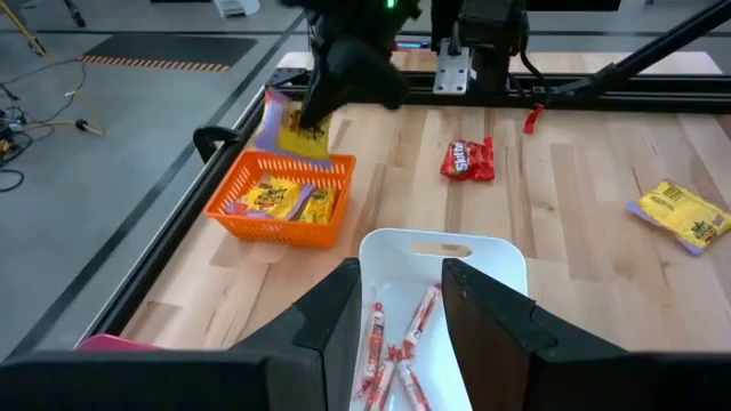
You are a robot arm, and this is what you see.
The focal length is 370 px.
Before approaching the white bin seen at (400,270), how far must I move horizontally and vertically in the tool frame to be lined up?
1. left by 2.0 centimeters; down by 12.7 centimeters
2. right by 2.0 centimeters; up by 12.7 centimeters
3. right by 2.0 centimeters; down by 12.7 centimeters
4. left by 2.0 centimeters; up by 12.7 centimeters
3
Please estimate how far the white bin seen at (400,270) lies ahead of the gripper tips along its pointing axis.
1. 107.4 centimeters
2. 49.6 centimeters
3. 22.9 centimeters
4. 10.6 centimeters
3
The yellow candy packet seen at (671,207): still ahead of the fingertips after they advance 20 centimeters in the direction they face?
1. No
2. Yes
2
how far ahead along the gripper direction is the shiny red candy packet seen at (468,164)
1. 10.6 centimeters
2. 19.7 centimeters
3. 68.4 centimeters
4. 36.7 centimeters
4
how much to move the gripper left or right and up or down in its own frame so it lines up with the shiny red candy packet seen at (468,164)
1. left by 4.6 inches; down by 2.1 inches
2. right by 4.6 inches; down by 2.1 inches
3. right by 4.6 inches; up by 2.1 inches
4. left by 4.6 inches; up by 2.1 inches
2
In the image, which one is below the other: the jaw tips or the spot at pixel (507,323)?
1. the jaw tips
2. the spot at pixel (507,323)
2
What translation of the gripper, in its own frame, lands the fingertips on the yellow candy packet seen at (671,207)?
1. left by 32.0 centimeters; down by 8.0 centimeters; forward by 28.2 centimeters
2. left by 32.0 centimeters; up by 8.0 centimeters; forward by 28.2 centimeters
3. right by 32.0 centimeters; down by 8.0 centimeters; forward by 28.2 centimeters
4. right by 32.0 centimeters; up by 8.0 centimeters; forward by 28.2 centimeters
3
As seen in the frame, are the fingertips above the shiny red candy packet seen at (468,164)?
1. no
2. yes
1
